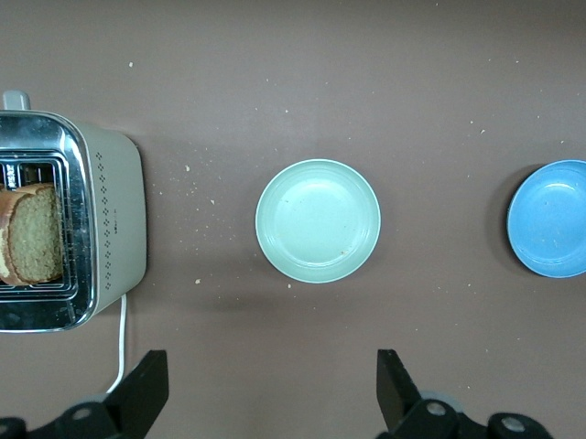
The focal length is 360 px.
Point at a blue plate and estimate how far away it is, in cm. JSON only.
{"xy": [546, 223], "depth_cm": 59.6}
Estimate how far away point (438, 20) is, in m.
0.557
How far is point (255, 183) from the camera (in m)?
0.573
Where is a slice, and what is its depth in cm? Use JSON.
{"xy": [31, 249], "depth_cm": 37.0}
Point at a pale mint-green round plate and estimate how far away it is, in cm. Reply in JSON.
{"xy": [318, 212], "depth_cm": 57.9}
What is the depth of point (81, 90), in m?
0.542
